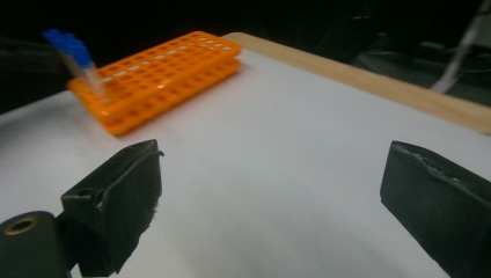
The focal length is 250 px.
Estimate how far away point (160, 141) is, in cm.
32.6
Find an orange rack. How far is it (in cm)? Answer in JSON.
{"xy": [162, 75], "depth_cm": 35.7}
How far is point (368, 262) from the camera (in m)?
0.200
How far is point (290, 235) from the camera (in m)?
0.222
